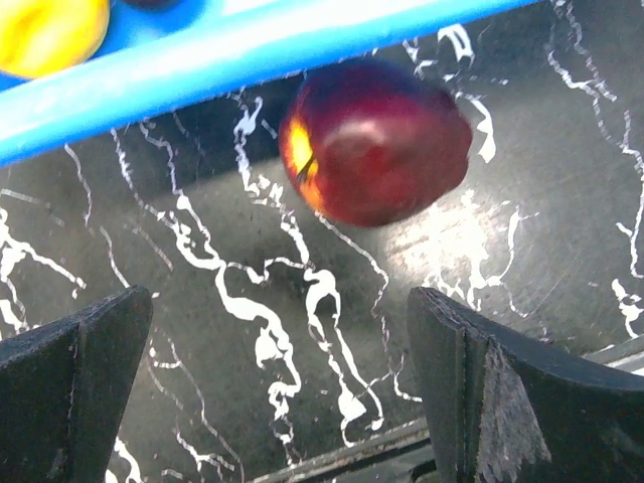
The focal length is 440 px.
Operator: How far away from the viewer does pixel (201,47) sit?
Robot: Around 113 mm.
Operator: How far would I have to move to get from pixel (41,97) to pixel (301,223) in a straight line?
Robot: Around 149 mm.
Operator: Estimate the extra distance from the camera to pixel (78,192) compared with pixel (41,97).
Robot: Around 131 mm.
Operator: Which one is more distant from the lens: pixel (53,33) or pixel (301,223)?
Robot: Pixel (301,223).
Operator: Would you say pixel (209,223) lies more than 100 mm from where the camera is? Reply YES or NO.
Robot: YES.
